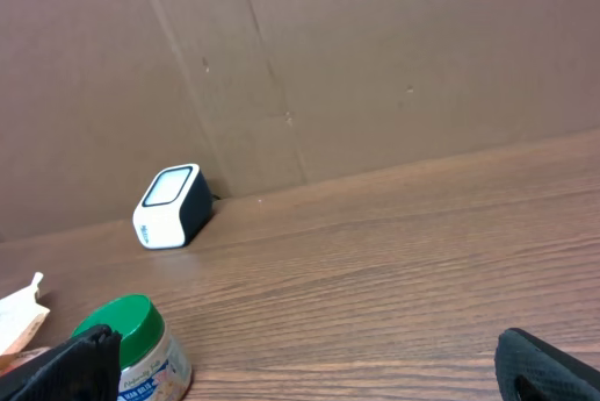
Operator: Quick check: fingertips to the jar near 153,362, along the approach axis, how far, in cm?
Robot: Estimated 14.1 cm.
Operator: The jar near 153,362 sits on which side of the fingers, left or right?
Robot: Left for the jar near 153,362.
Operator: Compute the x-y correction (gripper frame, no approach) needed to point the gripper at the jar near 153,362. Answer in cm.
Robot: It's 12.7 cm to the left and 15.7 cm down in the gripper's frame.
